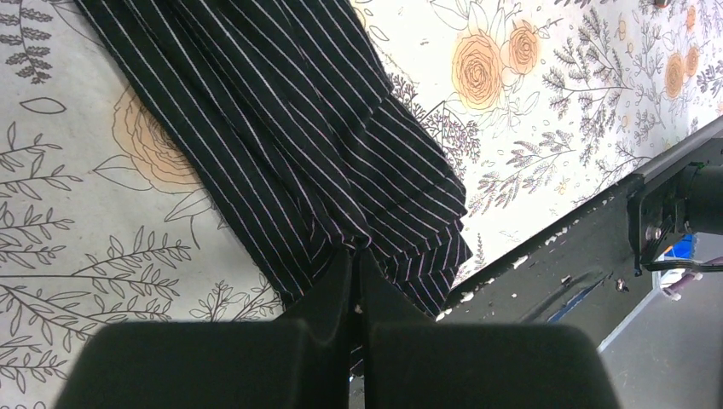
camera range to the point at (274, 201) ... 14.0cm
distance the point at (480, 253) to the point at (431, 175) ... 6.8cm
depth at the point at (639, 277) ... 33.0cm
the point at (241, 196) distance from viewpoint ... 13.3cm
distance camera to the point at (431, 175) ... 17.2cm
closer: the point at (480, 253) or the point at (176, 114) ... the point at (176, 114)
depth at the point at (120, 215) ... 11.5cm
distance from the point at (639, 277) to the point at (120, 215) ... 39.7cm
